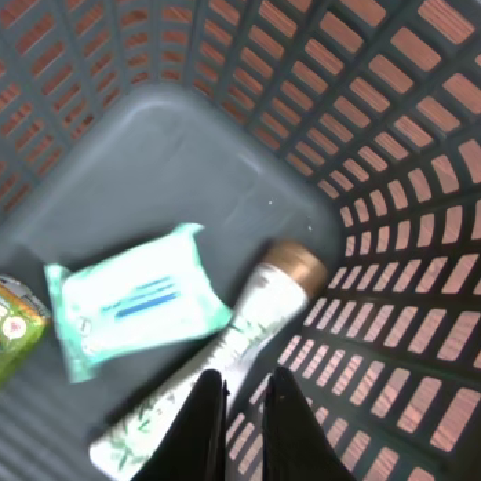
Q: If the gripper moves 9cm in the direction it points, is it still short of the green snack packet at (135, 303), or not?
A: yes
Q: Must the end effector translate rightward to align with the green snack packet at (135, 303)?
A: no
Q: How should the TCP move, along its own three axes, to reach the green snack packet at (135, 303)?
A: 7.8cm left, then 12.4cm down, then 21.0cm forward
